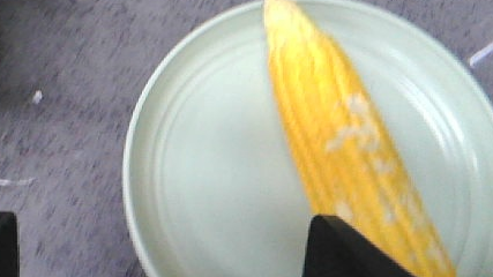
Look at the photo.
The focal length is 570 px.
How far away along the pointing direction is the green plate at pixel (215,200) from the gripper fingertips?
6.3 inches
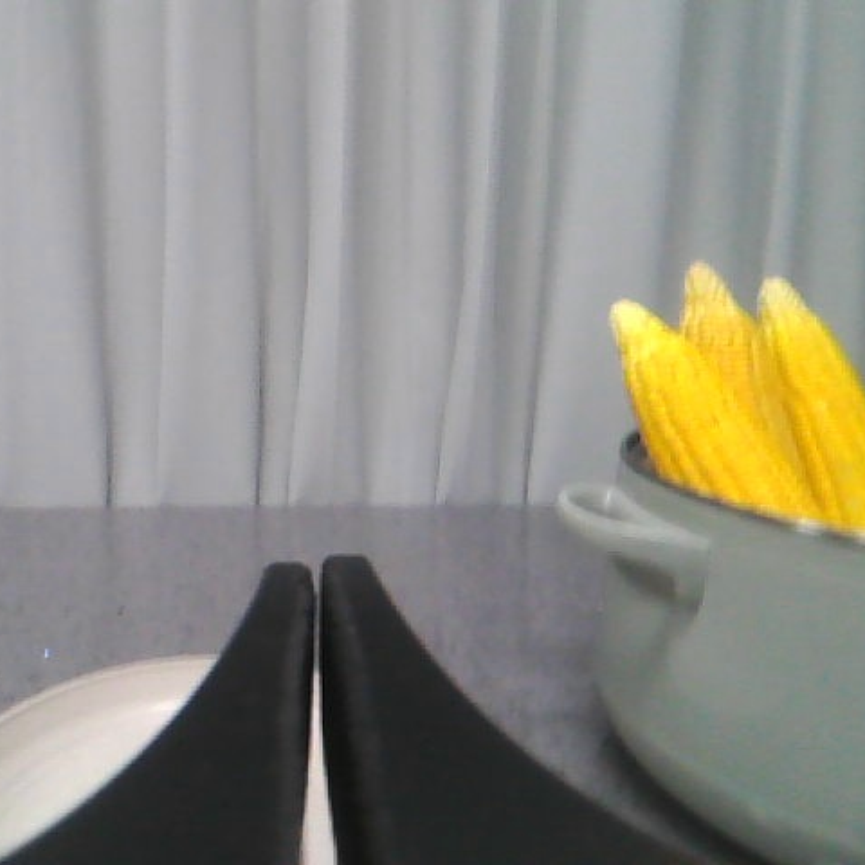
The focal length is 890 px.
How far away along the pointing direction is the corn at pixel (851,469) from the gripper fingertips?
10.7 inches
